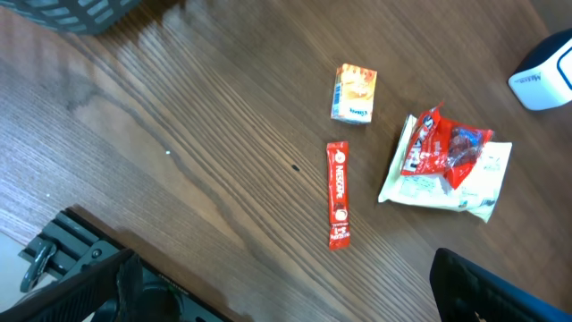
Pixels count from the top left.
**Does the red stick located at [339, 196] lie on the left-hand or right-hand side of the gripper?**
right

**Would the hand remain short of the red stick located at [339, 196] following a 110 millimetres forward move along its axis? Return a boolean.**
true

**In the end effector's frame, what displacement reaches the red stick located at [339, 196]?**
76 millimetres right, 155 millimetres down, 281 millimetres forward

